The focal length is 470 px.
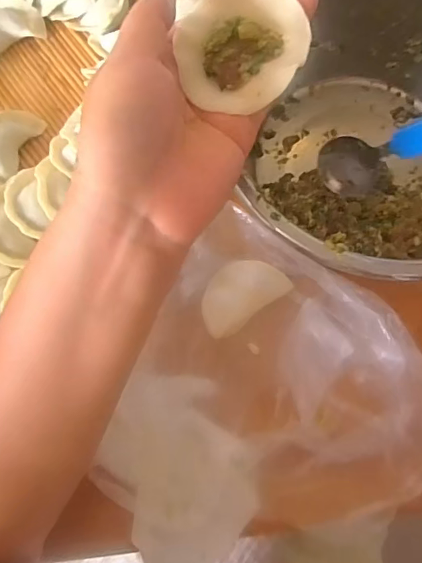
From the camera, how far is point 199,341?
0.33 meters

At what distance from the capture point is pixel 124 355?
0.716 feet

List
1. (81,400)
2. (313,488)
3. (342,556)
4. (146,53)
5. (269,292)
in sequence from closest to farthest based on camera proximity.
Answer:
(146,53), (81,400), (313,488), (269,292), (342,556)

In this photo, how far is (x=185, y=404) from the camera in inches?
12.30

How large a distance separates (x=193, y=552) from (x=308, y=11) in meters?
0.31

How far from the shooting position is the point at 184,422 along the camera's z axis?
12.11 inches

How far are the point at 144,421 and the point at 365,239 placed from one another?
189 millimetres

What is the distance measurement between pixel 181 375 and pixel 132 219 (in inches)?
6.33

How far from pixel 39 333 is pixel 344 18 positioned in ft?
1.00

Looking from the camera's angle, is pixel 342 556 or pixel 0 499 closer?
pixel 0 499

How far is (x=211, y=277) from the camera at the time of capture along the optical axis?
33.6cm

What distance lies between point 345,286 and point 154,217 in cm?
17.9

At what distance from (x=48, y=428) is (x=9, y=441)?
17mm

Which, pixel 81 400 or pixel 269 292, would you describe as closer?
pixel 81 400

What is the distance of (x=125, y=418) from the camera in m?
0.30

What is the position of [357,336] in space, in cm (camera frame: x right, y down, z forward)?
(9.7, 3.6, 31.1)

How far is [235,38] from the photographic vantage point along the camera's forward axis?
215 millimetres

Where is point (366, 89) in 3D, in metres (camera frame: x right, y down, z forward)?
(0.126, -0.156, 0.376)

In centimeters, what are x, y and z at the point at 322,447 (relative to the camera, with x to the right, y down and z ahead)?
(7.0, 10.4, 29.5)

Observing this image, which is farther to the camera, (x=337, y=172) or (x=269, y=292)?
(x=269, y=292)

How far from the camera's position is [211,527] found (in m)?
0.30

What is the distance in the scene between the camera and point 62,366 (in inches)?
8.12

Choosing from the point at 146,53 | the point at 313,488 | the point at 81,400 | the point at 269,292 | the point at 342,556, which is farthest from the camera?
the point at 342,556
